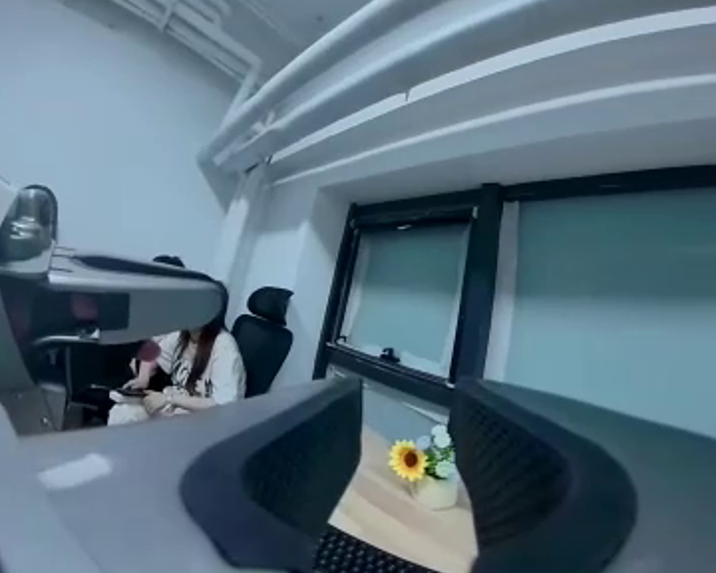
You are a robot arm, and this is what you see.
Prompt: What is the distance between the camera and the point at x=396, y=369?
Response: About 55.6 in from the camera.

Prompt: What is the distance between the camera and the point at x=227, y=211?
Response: About 90.5 in from the camera.

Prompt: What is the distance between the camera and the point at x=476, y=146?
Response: About 37.2 in from the camera.

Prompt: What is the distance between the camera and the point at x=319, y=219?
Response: About 66.8 in from the camera.

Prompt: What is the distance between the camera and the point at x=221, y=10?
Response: About 62.2 in from the camera.

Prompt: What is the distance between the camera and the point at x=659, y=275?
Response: About 27.6 in from the camera.

